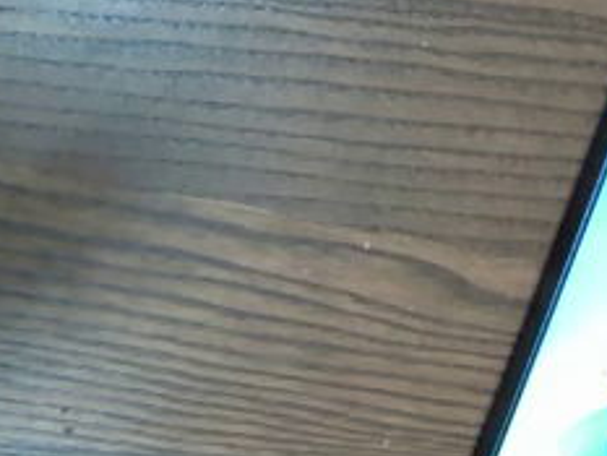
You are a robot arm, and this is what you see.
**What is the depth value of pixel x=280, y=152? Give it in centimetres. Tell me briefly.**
Close to 22.6 cm.

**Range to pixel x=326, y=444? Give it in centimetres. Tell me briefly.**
Around 26.0 cm.

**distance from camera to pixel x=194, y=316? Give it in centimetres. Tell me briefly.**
Close to 22.9 cm.

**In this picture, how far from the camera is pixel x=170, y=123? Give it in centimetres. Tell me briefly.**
It's about 21.1 cm away.

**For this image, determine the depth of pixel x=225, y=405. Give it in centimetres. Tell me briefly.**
It's about 24.1 cm away.

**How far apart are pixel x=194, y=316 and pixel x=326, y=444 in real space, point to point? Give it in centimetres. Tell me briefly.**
approx 6.1 cm

